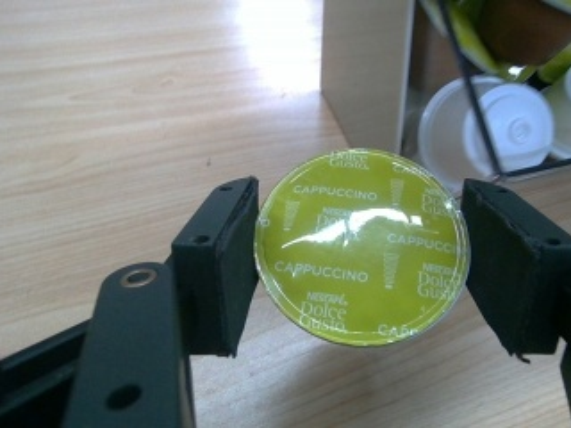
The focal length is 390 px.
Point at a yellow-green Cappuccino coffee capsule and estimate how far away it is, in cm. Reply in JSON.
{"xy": [363, 243], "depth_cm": 8.8}
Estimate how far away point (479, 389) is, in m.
0.159
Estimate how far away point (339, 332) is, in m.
0.084
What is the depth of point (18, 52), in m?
0.286
